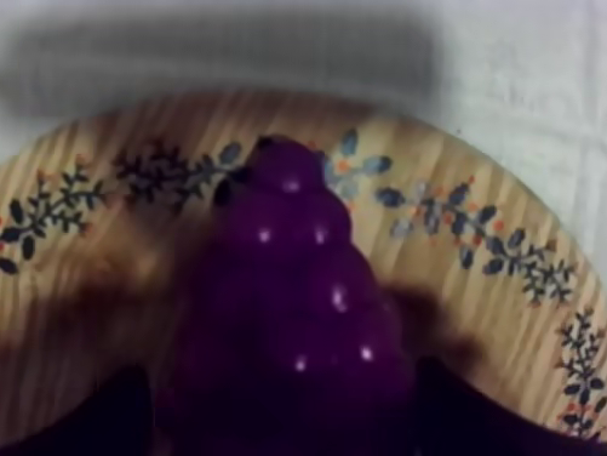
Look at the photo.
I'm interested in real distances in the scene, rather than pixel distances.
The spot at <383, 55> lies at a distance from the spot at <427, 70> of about 1.6 cm.
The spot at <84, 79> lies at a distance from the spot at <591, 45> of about 19.8 cm.
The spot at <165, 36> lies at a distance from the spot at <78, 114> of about 4.1 cm.
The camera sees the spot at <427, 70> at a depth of 15.4 cm.
